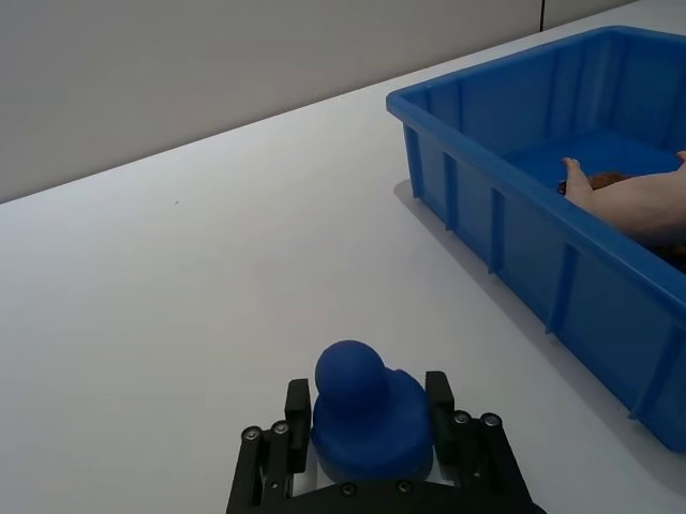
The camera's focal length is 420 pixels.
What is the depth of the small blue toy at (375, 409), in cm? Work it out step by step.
Actual span: about 4.2 cm
Edges: (315, 412), (428, 408)
Apparent span = sqrt((428 - 315)^2 + (412 - 408)^2) = 113 px
Depth = focal length * actual span / apparent span = 420 * 4.2 / 113 = 15.6 cm
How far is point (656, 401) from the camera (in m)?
0.137
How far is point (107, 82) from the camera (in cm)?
41.6
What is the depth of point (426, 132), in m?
0.213
